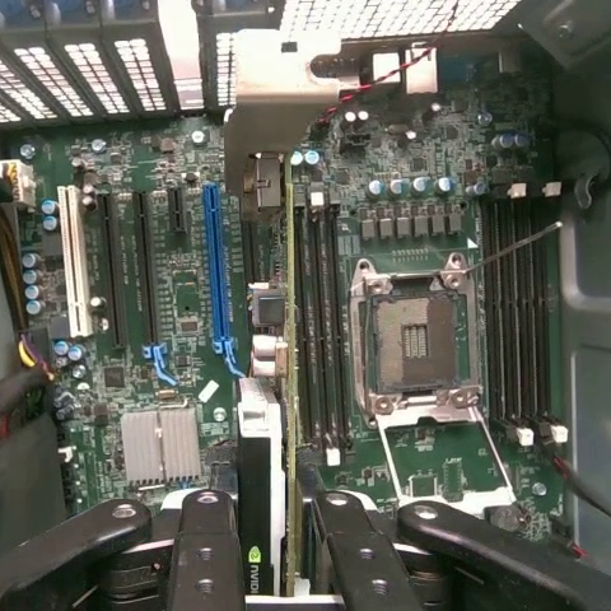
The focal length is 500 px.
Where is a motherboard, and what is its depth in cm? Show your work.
Location: (145, 261)
Edge pixels: (42, 329), (557, 295)
Span in the image = sqrt((557 - 42)^2 + (329 - 295)^2) = 516 px
Physical span: about 31.1 cm
Depth = focal length * physical span / span in the image = 500 * 31.1 / 516 = 30.1 cm
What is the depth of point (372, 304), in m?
0.299
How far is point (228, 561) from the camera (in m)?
0.082
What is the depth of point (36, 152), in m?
0.293
